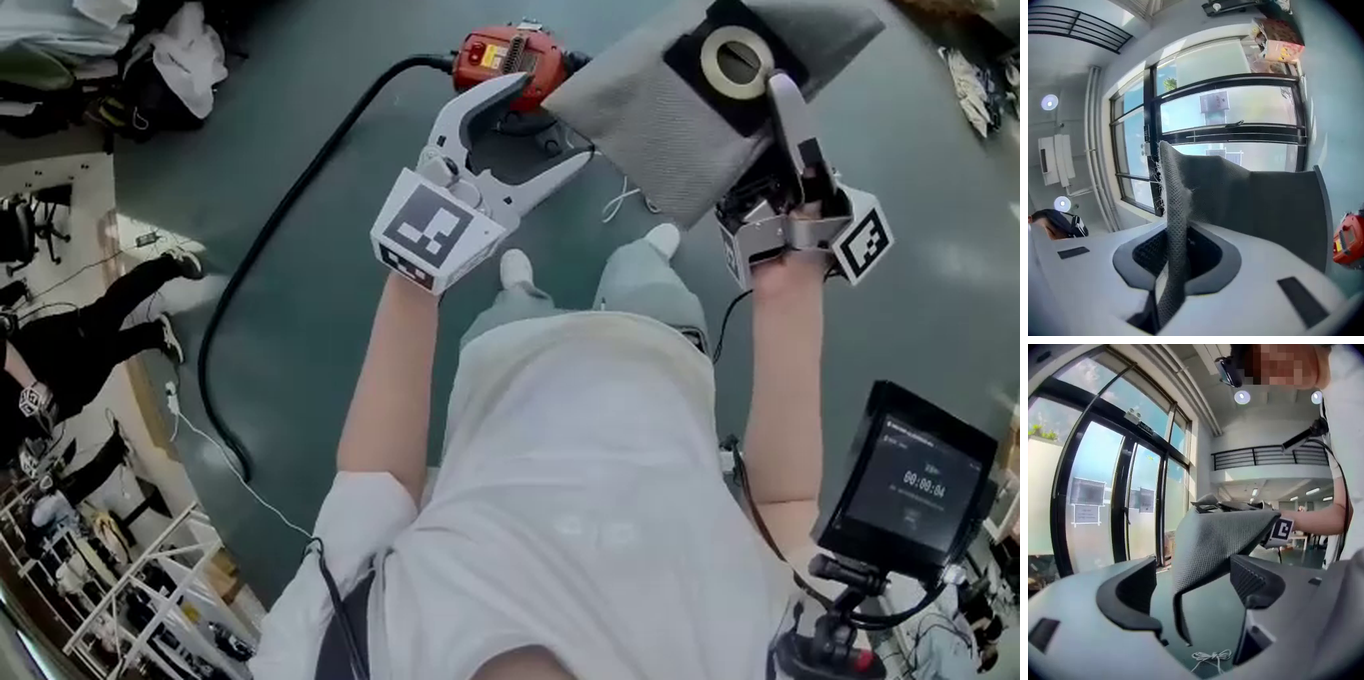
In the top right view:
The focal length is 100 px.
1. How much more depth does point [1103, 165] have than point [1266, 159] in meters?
0.56
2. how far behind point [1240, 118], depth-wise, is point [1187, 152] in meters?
0.25
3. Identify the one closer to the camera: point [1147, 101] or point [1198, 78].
point [1198, 78]
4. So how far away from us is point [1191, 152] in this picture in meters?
1.35
